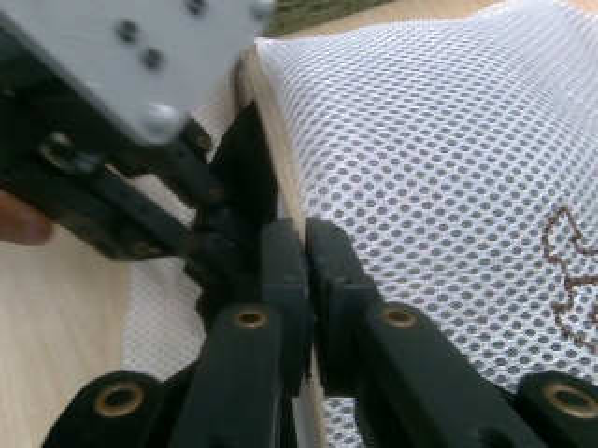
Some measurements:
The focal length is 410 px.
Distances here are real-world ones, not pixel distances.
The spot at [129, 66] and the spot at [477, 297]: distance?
14.1 centimeters
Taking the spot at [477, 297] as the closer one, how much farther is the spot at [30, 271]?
5.4 centimeters
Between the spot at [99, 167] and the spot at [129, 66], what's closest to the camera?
the spot at [129, 66]
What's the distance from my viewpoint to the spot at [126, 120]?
8.9 centimeters
